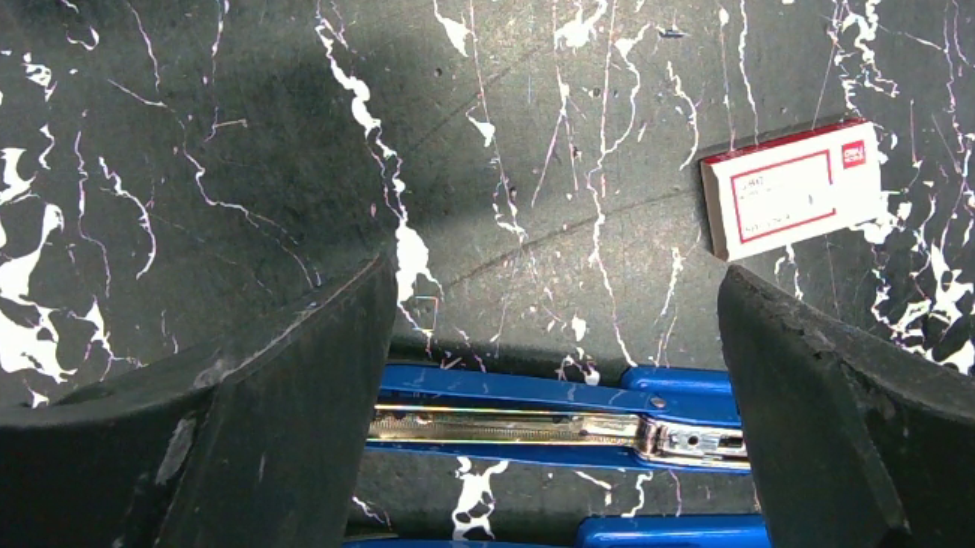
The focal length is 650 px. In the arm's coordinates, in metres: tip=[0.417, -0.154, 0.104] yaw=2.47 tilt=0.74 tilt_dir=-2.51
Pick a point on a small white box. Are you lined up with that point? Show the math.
Small white box: pixel (791, 189)
Going straight down, the gripper lands at: (497, 206)
Gap right in the image ≈ 0.109 m
Gap up in the image ≈ 0.005 m
Image right, in the arm's axes = (cos(yaw), sin(yaw)) = (cos(2.47), sin(2.47)) = (-0.783, 0.622)
Image up, in the arm's axes = (-sin(yaw), cos(yaw)) = (-0.622, -0.783)
Move = gap right · image right + gap up · image up = 0.109 · (-0.783, 0.622) + 0.005 · (-0.622, -0.783) = (-0.088, 0.064) m
Goal = tip + move = (0.417, -0.154) + (-0.088, 0.064) = (0.329, -0.090) m
Length of the move = √((-0.088)² + 0.064²) = 0.109 m
Lined up (within 0.02 m)? 0.109 ≥ 0.02, so no
